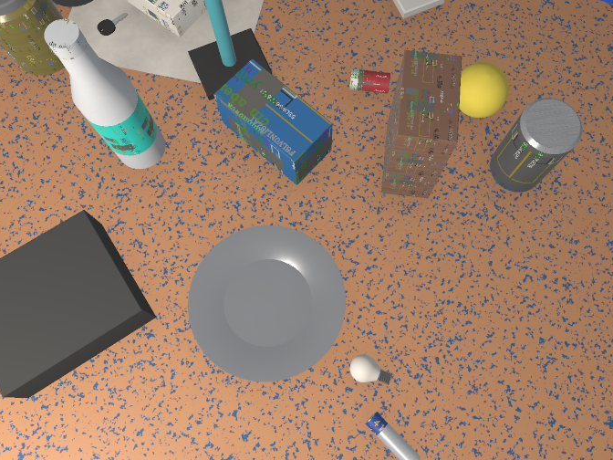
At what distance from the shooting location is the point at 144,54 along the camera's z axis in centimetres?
76.5

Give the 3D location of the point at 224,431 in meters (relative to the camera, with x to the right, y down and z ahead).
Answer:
(-0.089, 0.220, 0.626)

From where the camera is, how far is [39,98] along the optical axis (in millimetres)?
750

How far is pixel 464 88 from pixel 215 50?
322 mm

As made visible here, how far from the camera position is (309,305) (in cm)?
65.9

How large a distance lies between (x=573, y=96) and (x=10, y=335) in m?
0.728

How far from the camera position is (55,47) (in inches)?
19.73

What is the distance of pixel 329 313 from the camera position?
0.648 meters

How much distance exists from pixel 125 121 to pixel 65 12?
28.6cm

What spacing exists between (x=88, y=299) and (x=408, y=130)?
37.6 cm

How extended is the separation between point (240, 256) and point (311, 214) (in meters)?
0.100

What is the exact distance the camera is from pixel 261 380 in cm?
62.6

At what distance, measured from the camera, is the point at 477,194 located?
0.697 meters

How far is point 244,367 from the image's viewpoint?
2.076ft

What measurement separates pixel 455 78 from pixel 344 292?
0.262m

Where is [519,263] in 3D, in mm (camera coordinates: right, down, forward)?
(255, 40, 671)

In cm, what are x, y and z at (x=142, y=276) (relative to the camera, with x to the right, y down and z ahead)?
(-19.2, 5.4, 67.8)

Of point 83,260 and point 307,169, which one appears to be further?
point 307,169

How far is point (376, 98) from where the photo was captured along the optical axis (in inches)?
29.10
